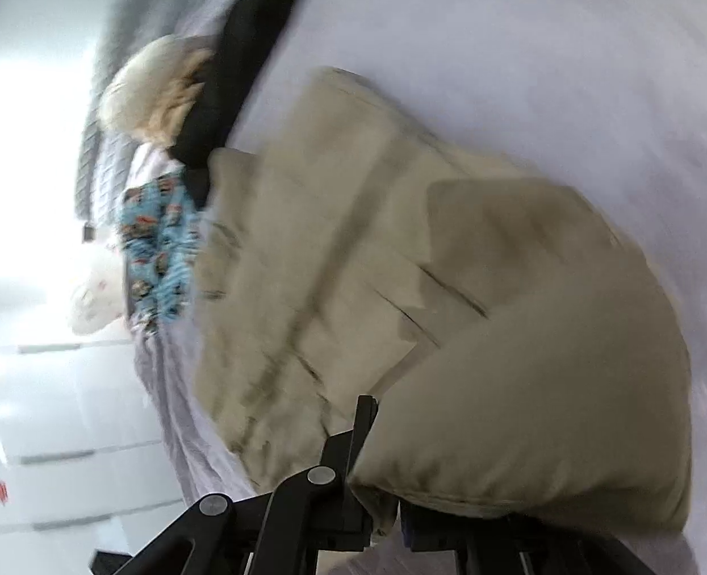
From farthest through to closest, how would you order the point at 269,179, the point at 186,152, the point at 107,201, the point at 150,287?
the point at 107,201
the point at 150,287
the point at 186,152
the point at 269,179

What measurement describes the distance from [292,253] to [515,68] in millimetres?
257

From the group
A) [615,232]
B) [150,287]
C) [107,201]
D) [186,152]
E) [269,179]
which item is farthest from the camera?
[107,201]

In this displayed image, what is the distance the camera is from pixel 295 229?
33.6cm

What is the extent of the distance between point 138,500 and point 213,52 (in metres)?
2.041

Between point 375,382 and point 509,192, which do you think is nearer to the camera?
point 509,192

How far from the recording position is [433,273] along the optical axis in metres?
0.242

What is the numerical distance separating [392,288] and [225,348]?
33.5cm

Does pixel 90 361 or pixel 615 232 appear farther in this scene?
pixel 90 361

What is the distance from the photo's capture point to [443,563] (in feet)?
0.657

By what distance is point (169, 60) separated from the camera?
0.774 m

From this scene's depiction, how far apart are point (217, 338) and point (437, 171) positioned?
16.62 inches

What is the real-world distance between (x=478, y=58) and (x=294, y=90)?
0.302 meters

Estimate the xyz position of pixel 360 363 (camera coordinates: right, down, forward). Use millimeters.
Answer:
(5, 64, 290)

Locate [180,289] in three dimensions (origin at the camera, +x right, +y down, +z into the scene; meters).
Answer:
(-0.407, -0.003, 0.758)

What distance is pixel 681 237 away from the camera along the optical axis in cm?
12.6

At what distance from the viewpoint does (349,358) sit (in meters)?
0.303

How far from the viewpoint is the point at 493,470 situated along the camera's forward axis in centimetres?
5.6

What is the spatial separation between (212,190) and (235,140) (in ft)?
0.365

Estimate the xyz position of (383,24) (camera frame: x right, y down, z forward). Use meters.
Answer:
(0.025, -0.302, 0.319)

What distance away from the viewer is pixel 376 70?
0.321 meters

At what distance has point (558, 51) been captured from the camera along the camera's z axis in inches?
6.99

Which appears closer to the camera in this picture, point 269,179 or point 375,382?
point 375,382
